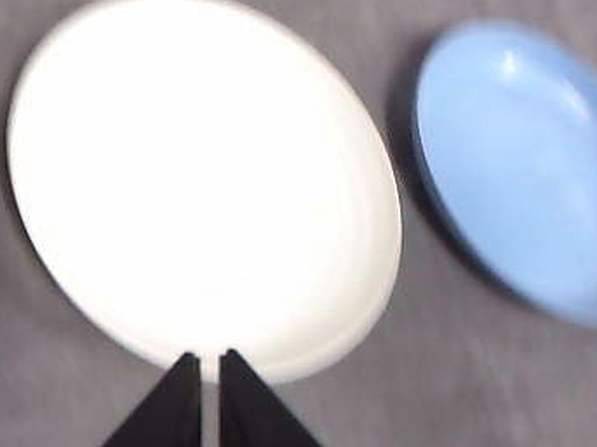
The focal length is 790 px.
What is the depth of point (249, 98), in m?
0.426
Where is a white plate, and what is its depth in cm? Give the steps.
Pixel: (201, 171)
Opposite edges: (50, 32), (359, 341)
Size in the image = √((359 − 50)² + (341 − 32)²) = 437 px
Actual size ≈ 20.3 cm
Distance = focal length × actual size ÷ size in the image = 790 × 20.3 ÷ 437 = 36.7 cm
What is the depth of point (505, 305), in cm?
44.8
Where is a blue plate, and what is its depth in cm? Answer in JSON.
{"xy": [540, 167], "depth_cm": 50.4}
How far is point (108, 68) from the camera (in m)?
0.390
